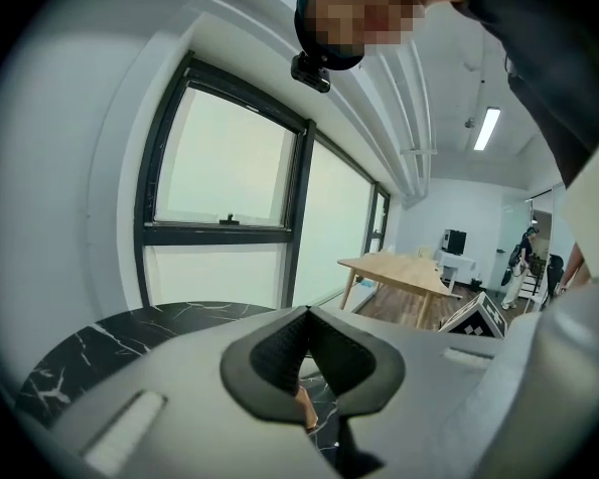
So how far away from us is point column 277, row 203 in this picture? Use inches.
41.4
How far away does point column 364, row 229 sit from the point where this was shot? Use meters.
2.228
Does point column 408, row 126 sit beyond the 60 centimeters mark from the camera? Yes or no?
yes
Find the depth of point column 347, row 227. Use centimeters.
180.8
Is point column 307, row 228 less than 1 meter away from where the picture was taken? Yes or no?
no
